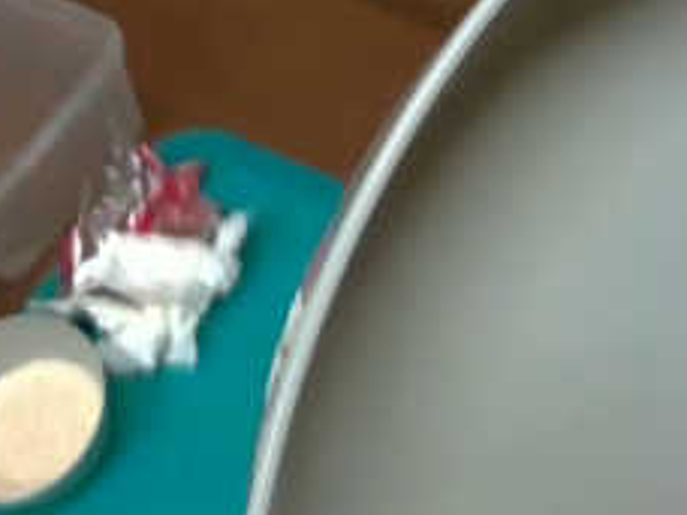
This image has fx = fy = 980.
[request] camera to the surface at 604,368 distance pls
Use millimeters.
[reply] around 134 mm
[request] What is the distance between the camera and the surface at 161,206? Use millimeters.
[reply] around 660 mm
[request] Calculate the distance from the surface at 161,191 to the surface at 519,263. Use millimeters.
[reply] around 561 mm
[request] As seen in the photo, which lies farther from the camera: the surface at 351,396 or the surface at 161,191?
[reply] the surface at 161,191
